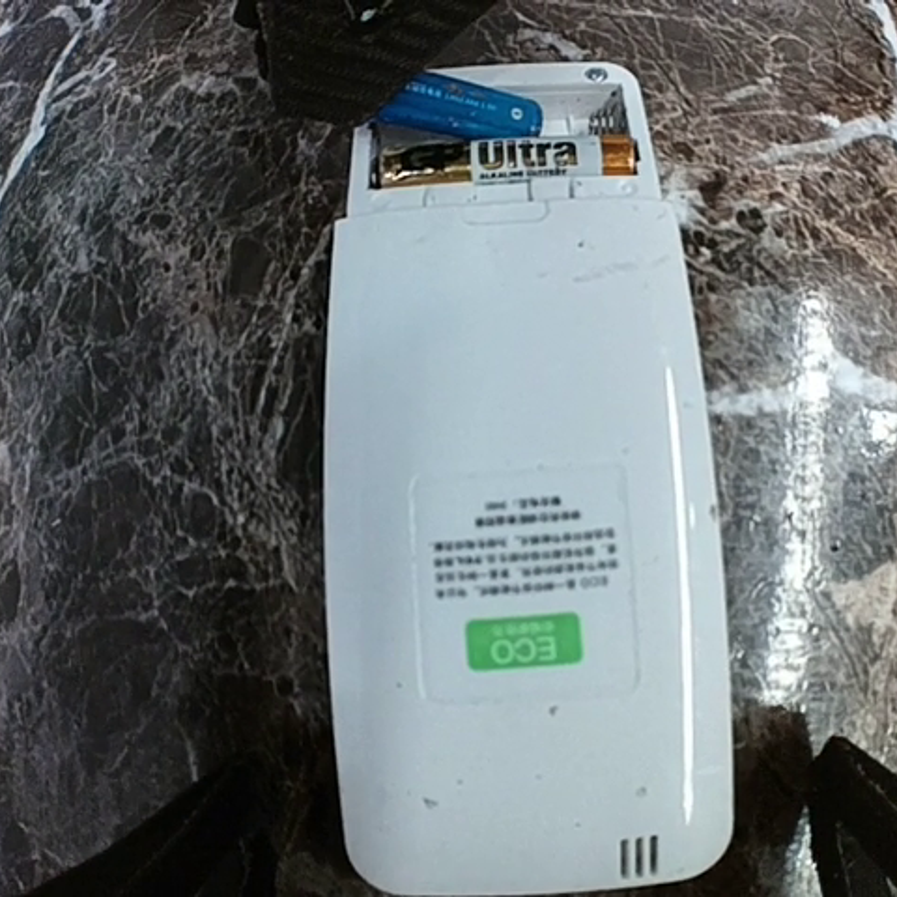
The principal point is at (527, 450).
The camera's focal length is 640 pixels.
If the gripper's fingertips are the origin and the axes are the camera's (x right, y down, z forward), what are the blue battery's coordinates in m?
-0.017, -0.112, 0.003
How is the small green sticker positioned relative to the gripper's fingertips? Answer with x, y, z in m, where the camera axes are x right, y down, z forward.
-0.004, -0.028, -0.010
